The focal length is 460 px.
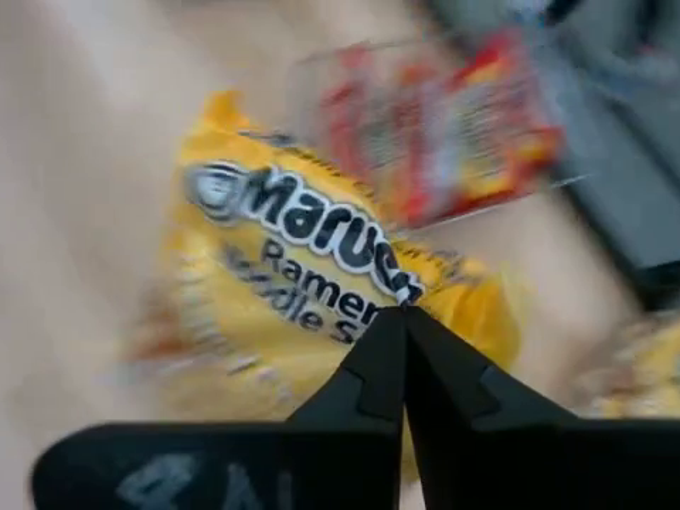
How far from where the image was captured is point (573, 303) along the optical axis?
46.5 cm

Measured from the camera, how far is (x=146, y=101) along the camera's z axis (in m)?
0.422

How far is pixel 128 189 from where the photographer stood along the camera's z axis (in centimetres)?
40.0

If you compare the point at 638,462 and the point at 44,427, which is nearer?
the point at 638,462

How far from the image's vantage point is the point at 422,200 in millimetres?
330

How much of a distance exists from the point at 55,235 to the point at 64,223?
0.039 feet

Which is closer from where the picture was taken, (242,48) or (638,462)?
(638,462)

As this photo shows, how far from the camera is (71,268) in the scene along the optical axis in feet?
1.230

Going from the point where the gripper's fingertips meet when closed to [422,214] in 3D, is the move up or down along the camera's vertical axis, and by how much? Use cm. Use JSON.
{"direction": "up", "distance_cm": 4.7}

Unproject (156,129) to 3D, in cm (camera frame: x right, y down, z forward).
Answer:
(-16.3, -11.2, 41.8)

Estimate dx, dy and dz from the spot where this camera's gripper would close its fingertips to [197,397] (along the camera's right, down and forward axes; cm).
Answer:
(-12.7, 9.4, 26.1)

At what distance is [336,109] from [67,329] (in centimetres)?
26.9

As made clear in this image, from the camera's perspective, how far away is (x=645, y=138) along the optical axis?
5.193ft

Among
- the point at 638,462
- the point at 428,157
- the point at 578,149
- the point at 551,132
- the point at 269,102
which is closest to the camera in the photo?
the point at 638,462

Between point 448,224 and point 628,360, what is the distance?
0.223 metres

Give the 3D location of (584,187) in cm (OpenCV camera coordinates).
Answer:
(27.2, -7.5, 49.9)

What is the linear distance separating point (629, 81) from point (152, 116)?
1800 millimetres

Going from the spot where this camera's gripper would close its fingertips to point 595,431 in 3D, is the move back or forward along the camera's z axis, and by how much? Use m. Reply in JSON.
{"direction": "back", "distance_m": 0.073}

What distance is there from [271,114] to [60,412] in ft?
1.000

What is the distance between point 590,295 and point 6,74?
584mm

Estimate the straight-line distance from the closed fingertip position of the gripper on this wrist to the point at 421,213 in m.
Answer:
0.230

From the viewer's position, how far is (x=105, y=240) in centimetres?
38.6

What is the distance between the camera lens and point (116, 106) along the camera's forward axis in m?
0.415

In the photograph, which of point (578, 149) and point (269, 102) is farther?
point (578, 149)

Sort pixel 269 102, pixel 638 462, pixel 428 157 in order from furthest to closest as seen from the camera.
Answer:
pixel 269 102 → pixel 428 157 → pixel 638 462

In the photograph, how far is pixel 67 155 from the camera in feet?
1.298

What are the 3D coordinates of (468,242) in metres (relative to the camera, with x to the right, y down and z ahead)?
(0.128, -0.012, 0.456)
